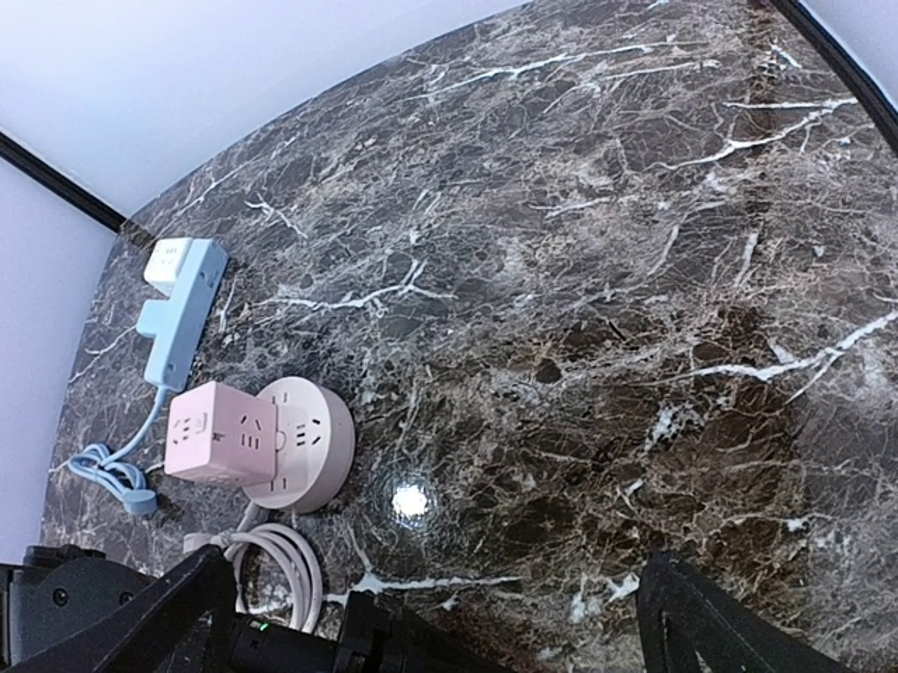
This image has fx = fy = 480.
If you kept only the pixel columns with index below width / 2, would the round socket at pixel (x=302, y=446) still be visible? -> yes
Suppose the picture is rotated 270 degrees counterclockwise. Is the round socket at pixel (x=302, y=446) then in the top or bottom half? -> top
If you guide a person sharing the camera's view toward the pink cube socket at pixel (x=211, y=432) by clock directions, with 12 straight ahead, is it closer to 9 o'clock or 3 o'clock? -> 9 o'clock
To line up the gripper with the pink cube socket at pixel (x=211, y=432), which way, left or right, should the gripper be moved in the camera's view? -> left
